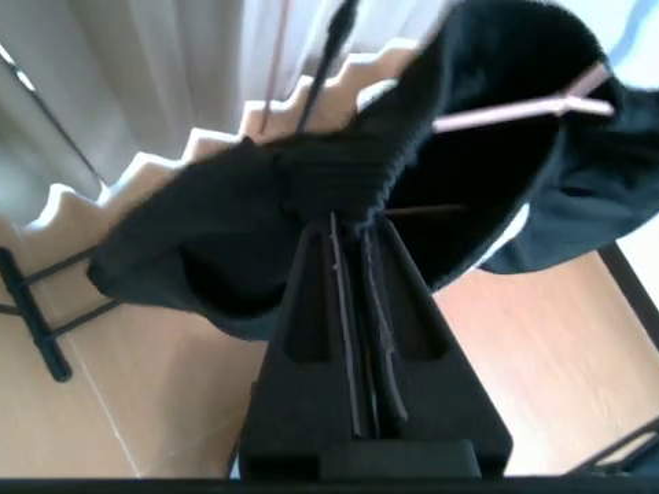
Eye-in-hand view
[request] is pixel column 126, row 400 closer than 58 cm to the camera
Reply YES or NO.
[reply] NO
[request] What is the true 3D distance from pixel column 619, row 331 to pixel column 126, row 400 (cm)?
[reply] approximately 163 cm
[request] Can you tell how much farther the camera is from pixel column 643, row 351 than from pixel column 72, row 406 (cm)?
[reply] approximately 43 cm
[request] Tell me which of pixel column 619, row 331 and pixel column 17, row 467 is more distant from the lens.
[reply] pixel column 619, row 331
